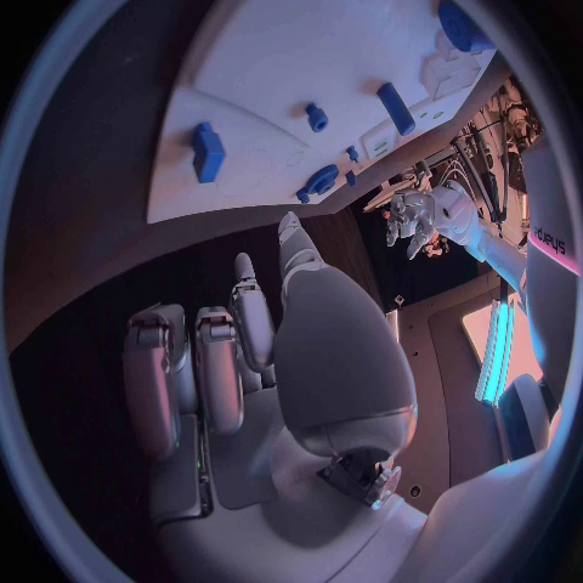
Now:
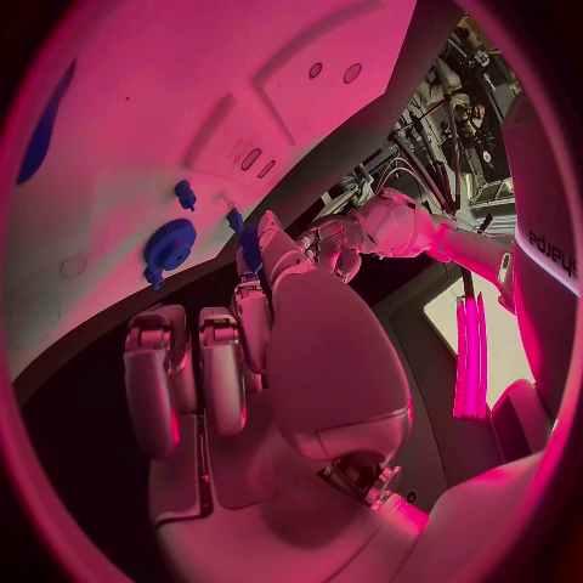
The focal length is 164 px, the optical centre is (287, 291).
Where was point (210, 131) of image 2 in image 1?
[377, 130]
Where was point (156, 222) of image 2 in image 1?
[328, 161]
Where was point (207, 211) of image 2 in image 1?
[342, 167]
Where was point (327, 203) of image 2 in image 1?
[385, 188]
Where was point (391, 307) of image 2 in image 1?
[431, 310]
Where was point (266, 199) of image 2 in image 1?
[364, 171]
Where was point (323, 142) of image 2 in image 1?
[408, 143]
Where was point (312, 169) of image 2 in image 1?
[395, 158]
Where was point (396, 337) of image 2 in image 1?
[431, 337]
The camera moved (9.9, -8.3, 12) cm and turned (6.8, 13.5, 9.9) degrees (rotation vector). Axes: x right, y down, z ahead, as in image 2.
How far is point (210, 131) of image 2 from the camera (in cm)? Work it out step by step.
In image 1: (377, 130)
Lens distortion: too large to triangulate
Depth ≈ 8.2 cm
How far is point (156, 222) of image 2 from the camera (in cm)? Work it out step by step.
In image 1: (328, 161)
Lens distortion: too large to triangulate
Depth ≈ 11.3 cm
